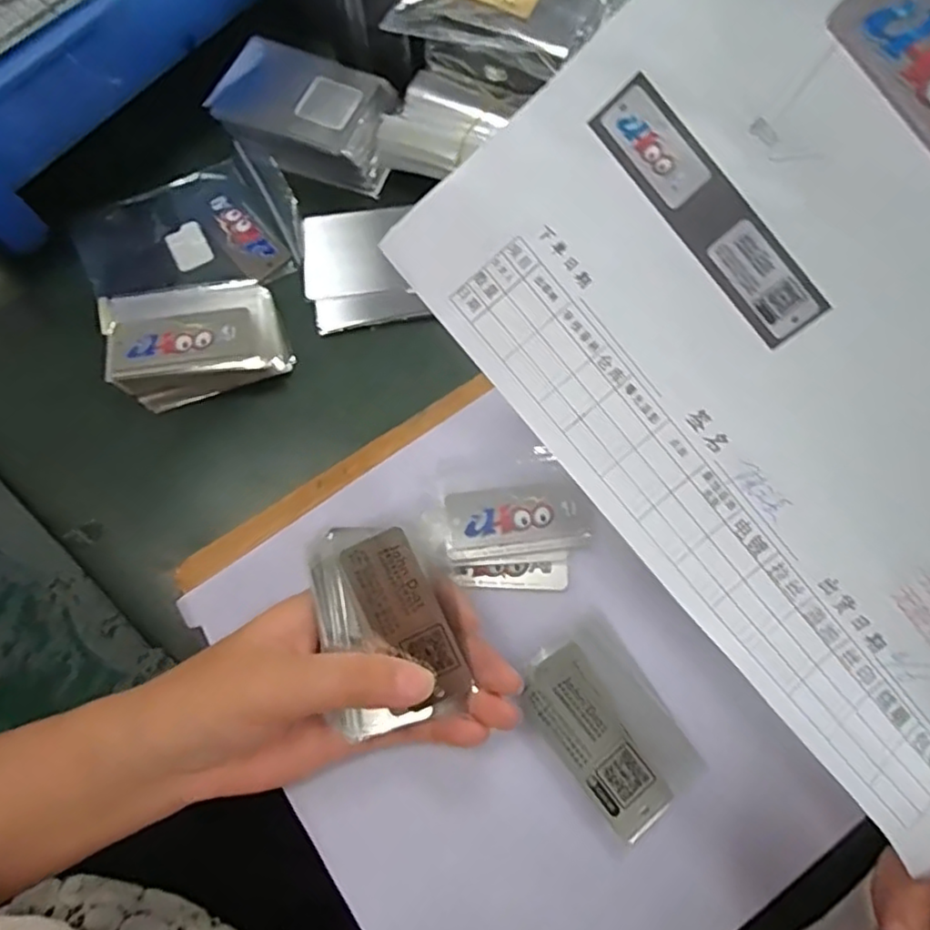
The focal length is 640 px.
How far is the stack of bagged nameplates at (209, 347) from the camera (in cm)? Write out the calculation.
Endpoints: (104, 374), (292, 351)
Real size: about 9.9 cm
Apparent size = sqrt((292 - 104)^2 + (374 - 351)^2) = 189 px
Distance from the camera = focal length * real size / apparent size = 640 * 9.9 / 189 = 33.5 cm
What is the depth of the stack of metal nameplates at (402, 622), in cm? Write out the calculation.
Endpoints: (344, 527), (408, 727)
Real size: about 8.1 cm
Apparent size = sqrt((408 - 344)^2 + (727 - 527)^2) = 210 px
Distance from the camera = focal length * real size / apparent size = 640 * 8.1 / 210 = 24.7 cm
